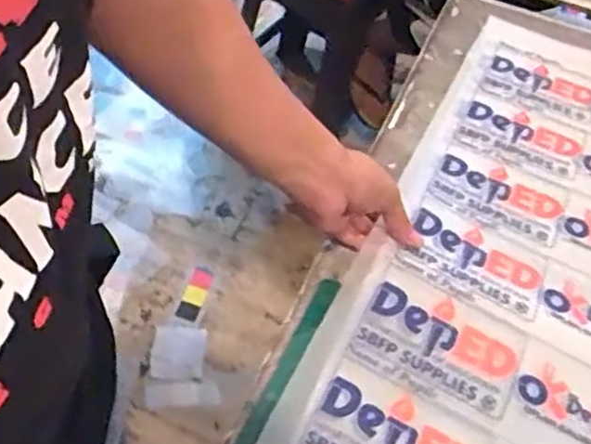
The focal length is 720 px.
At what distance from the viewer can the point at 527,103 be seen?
84.7 centimetres

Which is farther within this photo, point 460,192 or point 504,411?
point 460,192

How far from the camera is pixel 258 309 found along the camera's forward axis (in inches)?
60.63

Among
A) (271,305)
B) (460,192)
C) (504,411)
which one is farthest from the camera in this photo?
(271,305)

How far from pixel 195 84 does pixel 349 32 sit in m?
1.349

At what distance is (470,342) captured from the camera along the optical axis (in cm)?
61.9

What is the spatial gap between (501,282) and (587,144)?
0.243 m

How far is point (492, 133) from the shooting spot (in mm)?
803

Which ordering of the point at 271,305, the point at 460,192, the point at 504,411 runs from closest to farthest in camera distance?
the point at 504,411 → the point at 460,192 → the point at 271,305

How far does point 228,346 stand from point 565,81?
85.7 cm

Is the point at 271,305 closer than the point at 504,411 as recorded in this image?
No

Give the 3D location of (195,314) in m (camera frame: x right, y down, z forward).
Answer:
(-0.218, 0.193, 1.516)

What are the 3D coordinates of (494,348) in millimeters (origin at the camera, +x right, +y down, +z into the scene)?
(156, 100, 616)

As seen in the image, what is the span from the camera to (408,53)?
1651 millimetres

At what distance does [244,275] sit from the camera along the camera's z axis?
5.233 ft

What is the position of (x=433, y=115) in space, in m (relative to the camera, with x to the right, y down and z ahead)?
(0.147, -0.119, 0.813)

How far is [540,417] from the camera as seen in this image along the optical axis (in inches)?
23.34

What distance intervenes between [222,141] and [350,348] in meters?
0.203

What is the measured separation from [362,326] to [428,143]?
246 mm

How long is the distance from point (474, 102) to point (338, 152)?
1.003 feet

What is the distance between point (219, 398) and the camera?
55.04 inches

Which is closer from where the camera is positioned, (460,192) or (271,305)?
(460,192)

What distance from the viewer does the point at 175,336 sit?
147.7 centimetres
